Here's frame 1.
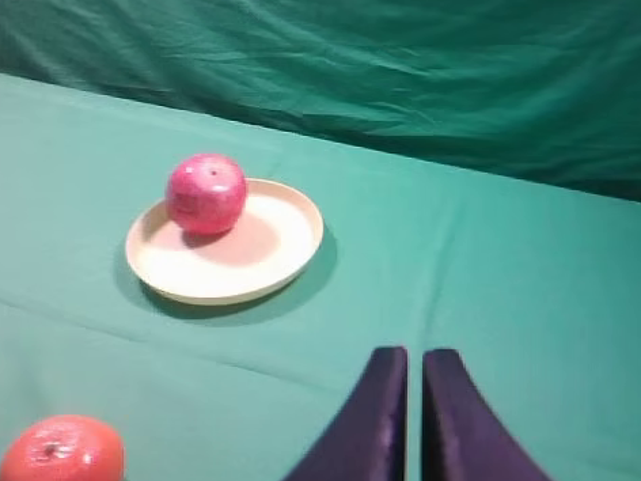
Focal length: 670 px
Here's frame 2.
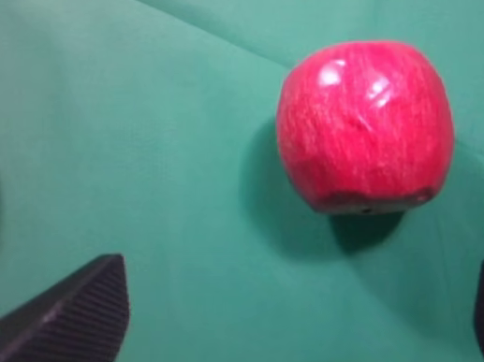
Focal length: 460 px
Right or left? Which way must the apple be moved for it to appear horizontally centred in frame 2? left
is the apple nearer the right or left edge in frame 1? left
